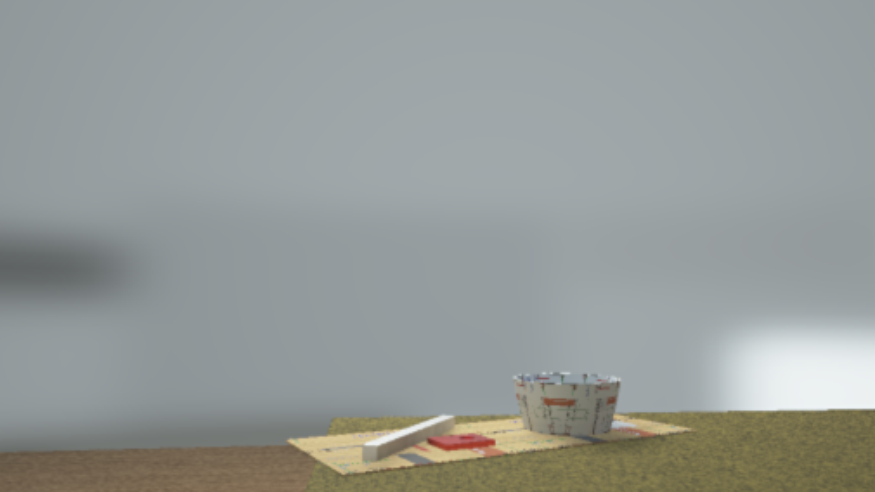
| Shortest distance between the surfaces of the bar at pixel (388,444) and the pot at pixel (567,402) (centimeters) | 10.5 |
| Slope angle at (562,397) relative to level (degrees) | 79 |
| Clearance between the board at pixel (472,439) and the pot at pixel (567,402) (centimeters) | 10.5 |
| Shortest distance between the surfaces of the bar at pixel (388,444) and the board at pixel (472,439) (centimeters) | 1.1 |
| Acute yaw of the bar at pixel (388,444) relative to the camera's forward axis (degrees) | 23 |
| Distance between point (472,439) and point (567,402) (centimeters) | 15.8 |
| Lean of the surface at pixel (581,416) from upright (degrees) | 14 |
